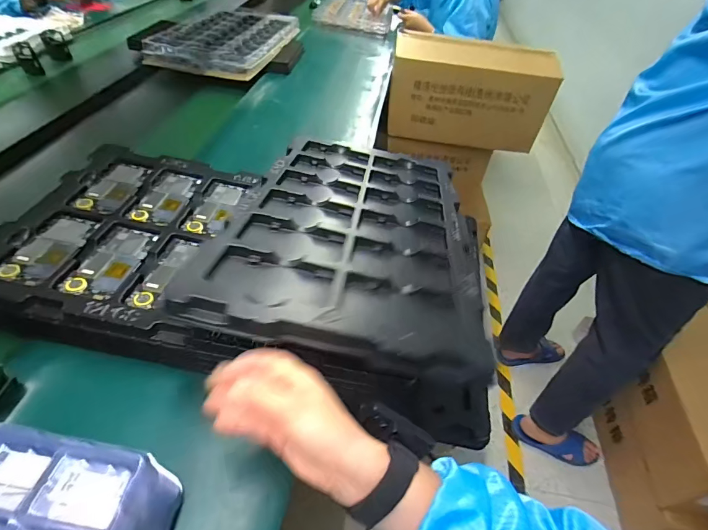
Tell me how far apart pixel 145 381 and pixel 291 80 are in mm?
981

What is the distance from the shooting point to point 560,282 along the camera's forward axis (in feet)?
3.66

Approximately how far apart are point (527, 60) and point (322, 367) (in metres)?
1.18

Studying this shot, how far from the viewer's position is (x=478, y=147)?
1.44m

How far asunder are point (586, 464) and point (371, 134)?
46.86 inches

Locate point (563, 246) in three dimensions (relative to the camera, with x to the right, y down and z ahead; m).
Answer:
(0.585, -0.053, 1.055)

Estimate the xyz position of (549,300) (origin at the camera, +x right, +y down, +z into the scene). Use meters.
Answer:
(0.626, 0.114, 1.207)

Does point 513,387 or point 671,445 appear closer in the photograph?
point 671,445

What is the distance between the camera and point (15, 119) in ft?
3.06

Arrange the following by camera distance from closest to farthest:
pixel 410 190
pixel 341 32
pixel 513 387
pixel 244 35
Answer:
pixel 410 190
pixel 244 35
pixel 513 387
pixel 341 32

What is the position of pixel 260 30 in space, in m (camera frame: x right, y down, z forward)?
(-0.307, -0.773, 1.243)

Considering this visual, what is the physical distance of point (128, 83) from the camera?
1.02 m

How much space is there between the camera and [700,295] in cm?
83.4

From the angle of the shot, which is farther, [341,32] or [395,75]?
[341,32]

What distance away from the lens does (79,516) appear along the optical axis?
28.1 centimetres

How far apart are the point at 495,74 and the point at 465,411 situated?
3.536 ft

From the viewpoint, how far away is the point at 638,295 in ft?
3.09

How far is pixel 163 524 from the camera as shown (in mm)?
346

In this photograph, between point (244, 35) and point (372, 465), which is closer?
point (372, 465)

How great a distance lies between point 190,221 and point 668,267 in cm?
96.7

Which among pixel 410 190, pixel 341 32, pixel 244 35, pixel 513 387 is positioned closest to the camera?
pixel 410 190

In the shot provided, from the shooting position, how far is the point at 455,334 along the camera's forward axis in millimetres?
382

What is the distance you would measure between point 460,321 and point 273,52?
108.0 centimetres
